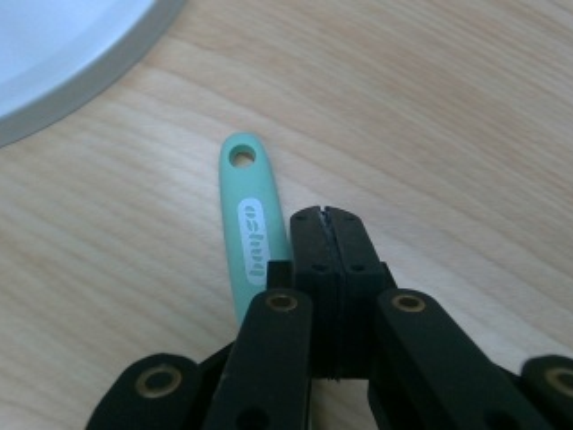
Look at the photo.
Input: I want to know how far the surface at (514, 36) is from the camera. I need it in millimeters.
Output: 133 millimeters
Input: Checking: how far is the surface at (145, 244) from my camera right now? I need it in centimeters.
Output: 11.6 centimeters
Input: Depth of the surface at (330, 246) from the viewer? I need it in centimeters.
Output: 8.4 centimeters
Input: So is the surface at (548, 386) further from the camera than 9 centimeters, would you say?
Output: No
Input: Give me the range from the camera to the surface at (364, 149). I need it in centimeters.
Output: 12.3 centimeters
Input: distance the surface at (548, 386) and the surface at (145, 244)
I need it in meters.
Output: 0.101 meters
